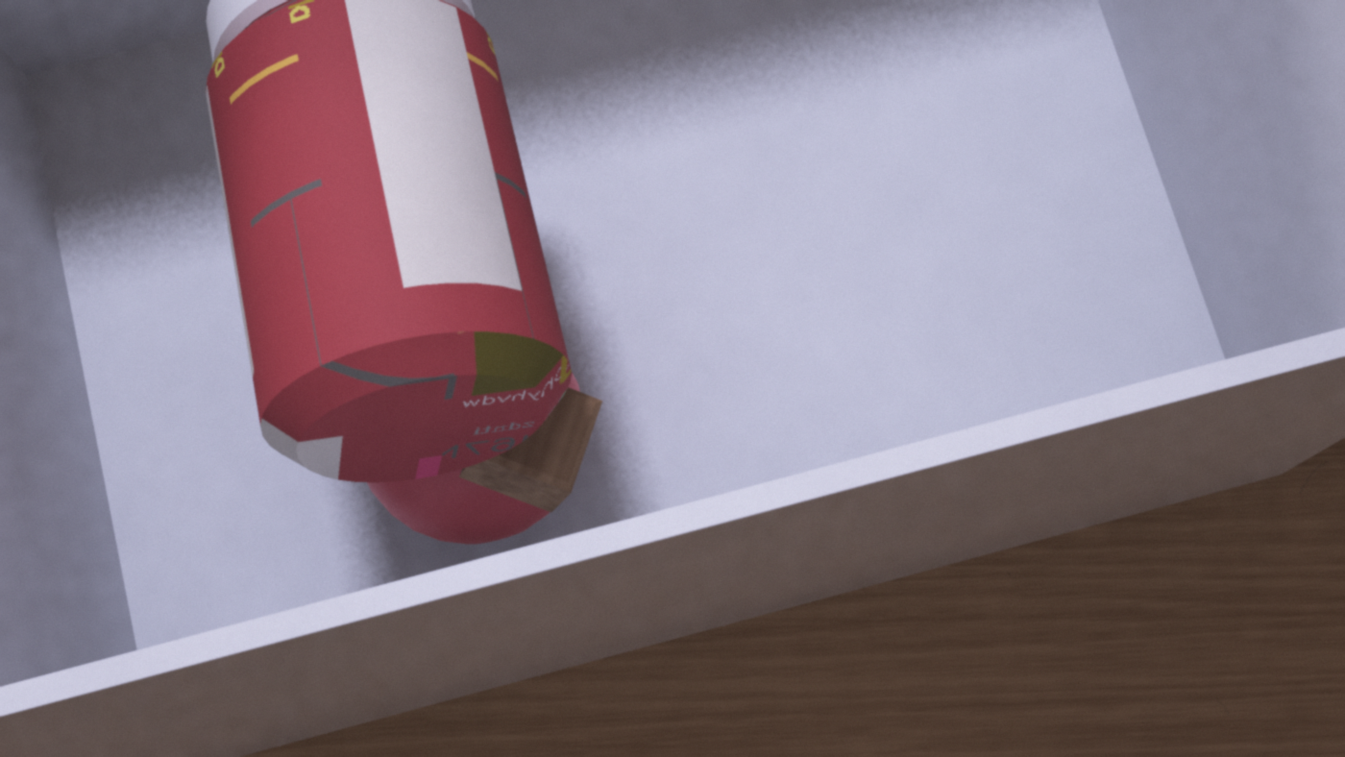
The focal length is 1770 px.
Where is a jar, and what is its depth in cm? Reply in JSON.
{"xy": [380, 235], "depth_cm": 33.1}
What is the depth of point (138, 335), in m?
0.469
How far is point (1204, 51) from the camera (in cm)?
42.3
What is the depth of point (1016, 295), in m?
0.468
